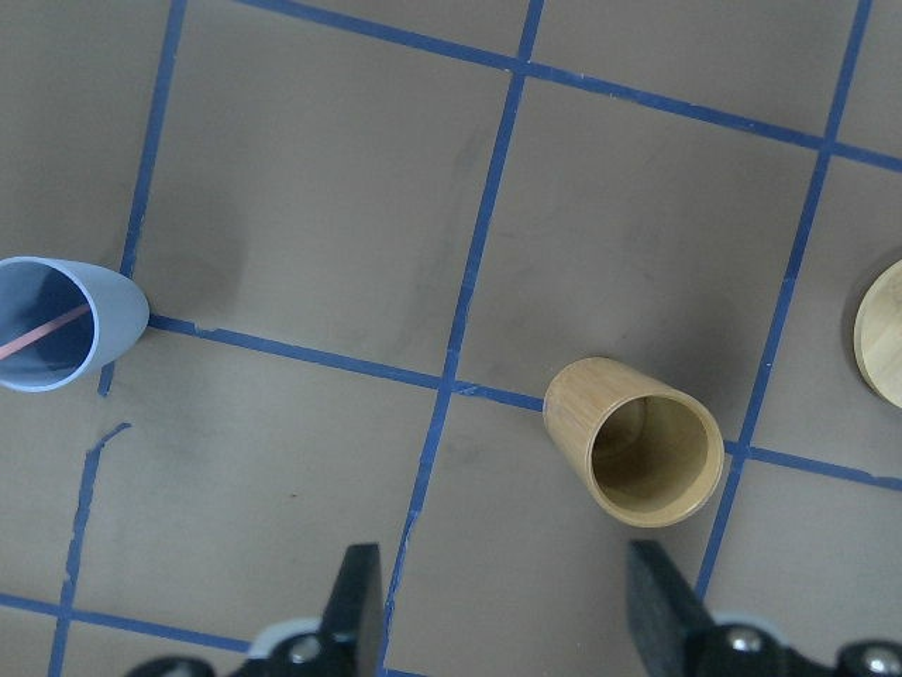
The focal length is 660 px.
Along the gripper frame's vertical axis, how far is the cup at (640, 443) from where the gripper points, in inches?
2.0 down
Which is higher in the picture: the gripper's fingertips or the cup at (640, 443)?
the cup at (640, 443)
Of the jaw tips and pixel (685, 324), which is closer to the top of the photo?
pixel (685, 324)
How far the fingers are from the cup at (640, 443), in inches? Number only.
13.4
